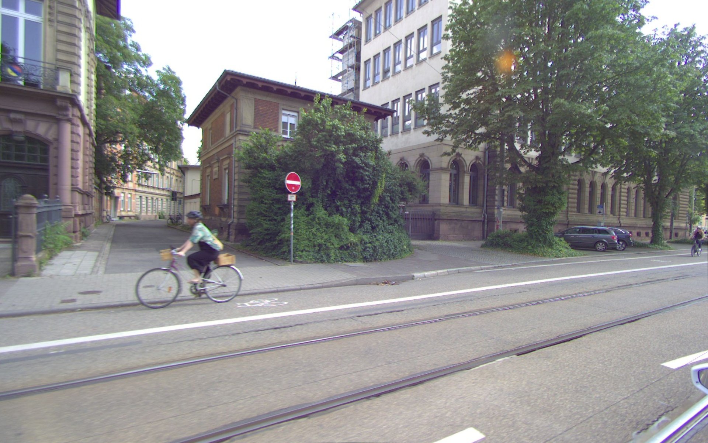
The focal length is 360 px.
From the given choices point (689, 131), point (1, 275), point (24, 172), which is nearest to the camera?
point (1, 275)

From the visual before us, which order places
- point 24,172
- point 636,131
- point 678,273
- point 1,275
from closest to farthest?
point 1,275, point 678,273, point 24,172, point 636,131

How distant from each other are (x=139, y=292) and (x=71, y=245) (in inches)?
276

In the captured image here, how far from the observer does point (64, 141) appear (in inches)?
493

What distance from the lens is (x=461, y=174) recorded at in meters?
25.4

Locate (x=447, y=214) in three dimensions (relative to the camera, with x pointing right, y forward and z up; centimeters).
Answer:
(605, 2428, 63)

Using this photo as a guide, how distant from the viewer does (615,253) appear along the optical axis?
63.4 feet

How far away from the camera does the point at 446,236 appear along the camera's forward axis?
24.3 metres

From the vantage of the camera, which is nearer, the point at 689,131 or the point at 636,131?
the point at 636,131

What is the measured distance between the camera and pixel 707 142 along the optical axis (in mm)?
22122

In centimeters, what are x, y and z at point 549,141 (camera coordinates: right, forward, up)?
(974, 1837, 402)

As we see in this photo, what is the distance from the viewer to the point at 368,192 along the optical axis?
13.5m

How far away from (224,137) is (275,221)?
766 cm

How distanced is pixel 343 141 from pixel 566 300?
8532mm

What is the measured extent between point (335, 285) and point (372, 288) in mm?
1050

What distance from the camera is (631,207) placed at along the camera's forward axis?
1579 inches

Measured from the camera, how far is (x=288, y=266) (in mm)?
10740

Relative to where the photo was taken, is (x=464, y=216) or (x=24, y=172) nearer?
(x=24, y=172)

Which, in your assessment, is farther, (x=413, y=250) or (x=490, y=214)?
(x=490, y=214)

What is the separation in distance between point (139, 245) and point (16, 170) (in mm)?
4401

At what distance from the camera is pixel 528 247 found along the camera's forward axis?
18.5 meters

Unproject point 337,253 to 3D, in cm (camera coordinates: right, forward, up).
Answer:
(-64, 1214, -92)

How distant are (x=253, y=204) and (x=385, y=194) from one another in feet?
17.3
